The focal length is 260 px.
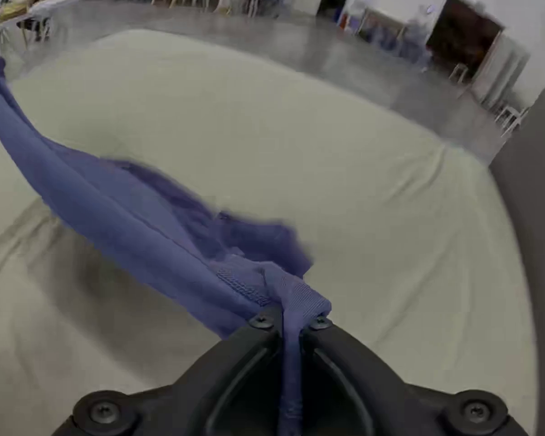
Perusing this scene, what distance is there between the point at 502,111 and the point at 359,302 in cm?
643.6

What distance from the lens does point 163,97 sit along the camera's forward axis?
2.131 feet

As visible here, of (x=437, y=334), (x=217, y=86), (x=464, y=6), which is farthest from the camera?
(x=464, y=6)

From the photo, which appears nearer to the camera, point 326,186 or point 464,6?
point 326,186

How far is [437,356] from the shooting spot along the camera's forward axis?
0.35 metres

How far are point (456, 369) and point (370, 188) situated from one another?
1.434 ft

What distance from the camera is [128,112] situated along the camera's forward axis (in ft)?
1.90

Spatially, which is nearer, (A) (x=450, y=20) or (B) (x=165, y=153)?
(B) (x=165, y=153)

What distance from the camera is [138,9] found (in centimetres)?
323.8

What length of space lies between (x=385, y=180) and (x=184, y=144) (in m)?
0.50

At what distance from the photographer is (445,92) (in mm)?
3689

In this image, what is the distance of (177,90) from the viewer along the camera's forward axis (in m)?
0.68

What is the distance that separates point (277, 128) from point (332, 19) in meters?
6.71

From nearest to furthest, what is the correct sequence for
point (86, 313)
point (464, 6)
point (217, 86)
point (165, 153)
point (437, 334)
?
point (86, 313), point (437, 334), point (165, 153), point (217, 86), point (464, 6)

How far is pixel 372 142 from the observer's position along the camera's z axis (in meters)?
0.72

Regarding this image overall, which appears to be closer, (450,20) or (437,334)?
(437,334)

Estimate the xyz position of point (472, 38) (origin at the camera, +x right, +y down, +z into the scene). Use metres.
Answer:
(4.861, -4.288, 3.913)

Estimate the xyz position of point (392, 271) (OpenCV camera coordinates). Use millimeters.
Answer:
(224, 104, 446)

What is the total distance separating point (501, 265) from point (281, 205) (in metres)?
0.62

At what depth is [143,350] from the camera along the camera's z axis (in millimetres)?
293

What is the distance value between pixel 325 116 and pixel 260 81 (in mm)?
273

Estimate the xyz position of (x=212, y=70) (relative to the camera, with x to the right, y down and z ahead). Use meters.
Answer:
(-0.222, -0.521, 0.809)

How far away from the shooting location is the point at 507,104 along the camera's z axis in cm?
374.5
